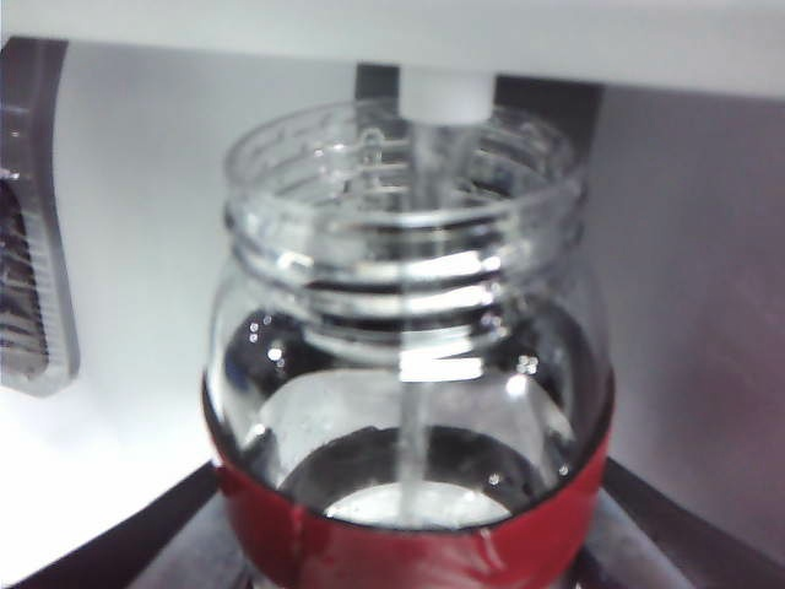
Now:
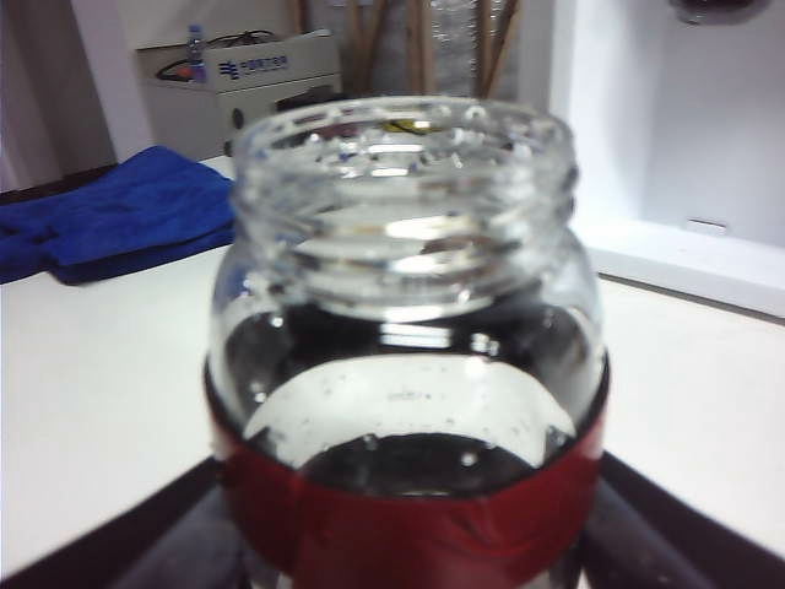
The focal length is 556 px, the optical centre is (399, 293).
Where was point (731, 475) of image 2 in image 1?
out of view
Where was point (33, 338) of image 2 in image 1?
out of view
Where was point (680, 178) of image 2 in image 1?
[153, 482]
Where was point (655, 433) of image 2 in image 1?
out of view
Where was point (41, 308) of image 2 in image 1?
out of view
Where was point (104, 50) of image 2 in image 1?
out of view
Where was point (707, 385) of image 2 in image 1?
out of view
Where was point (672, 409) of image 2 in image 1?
out of view
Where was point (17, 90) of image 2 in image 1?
out of view
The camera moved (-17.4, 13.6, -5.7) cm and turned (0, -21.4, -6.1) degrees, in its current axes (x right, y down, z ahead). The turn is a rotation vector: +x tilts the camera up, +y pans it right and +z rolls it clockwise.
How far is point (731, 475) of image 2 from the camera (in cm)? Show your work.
Match in image 1: out of view, so can't triangulate
Depth by eye ≈ 18.9 cm
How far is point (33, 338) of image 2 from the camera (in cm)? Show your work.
Match in image 1: out of view, so can't triangulate
Depth by eye ≈ 29.5 cm
